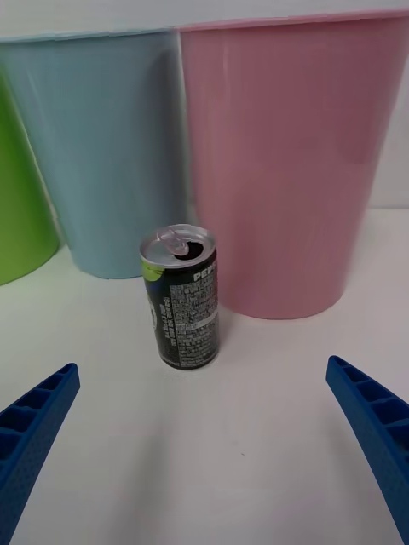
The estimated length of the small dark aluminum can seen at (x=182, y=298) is 112 mm.
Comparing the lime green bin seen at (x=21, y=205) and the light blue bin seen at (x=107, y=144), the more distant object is the lime green bin.
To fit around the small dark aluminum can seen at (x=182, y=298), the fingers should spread 48 mm.
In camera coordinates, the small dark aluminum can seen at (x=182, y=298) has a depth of 220 mm.
